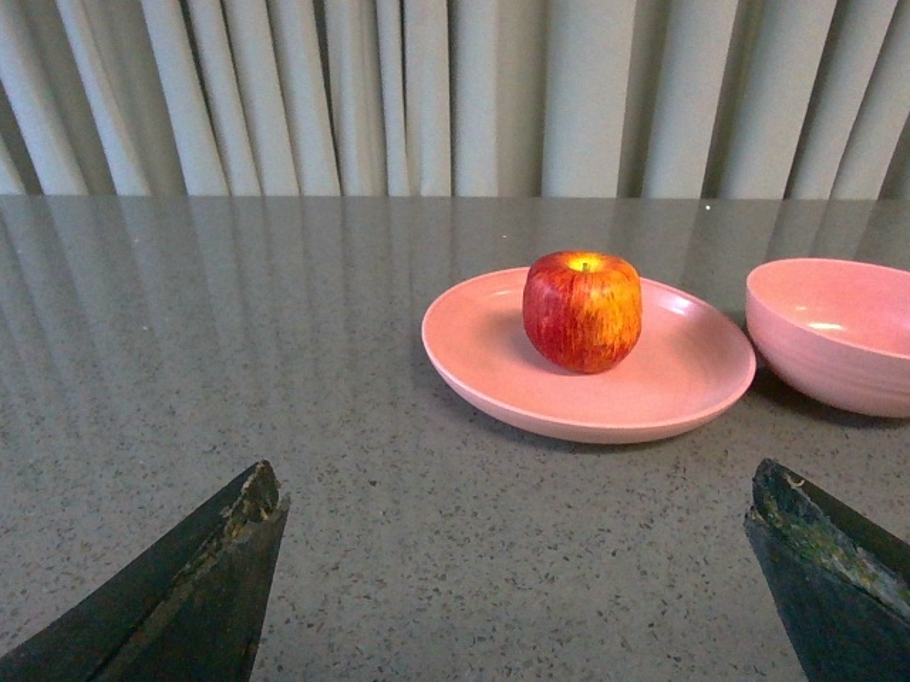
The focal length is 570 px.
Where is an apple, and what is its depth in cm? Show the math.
Location: (583, 294)
Edges: (522, 307), (641, 316)
Size in the image = sqrt((641 - 522)^2 + (316 - 307)^2) = 119 px
Physical size ≈ 6.7 cm
Distance from the camera = focal length * physical size / size in the image = 570 * 6.7 / 119 = 32.1 cm
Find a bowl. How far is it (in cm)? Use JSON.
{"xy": [826, 320], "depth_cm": 37.9}
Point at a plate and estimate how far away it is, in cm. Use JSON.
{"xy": [687, 370], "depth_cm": 34.4}
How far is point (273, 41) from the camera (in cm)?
62.2
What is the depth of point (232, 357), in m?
0.365
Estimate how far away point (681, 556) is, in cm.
22.9
